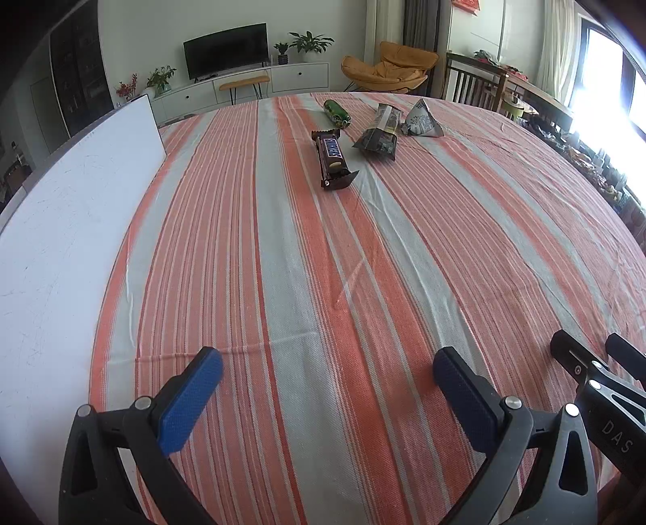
is the tablecloth near <282, 262> nearer to camera compared to the spot at pixel <263, 207>
yep

hey which is further back, the spot at pixel <493, 177> or the spot at pixel <305, 83>
the spot at pixel <305, 83>

Along the viewing direction, how far away is the spot at pixel <242, 482>?
approximately 75 mm

What is the depth value of the spot at pixel <348, 89>?
approximately 1661 mm

Which is nearer in depth, the spot at pixel <334, 428> or the spot at pixel <418, 281>?
the spot at pixel <334, 428>

What distance separates the spot at pixel <418, 281> from the tablecloth near <282, 262>?
approximately 80 mm

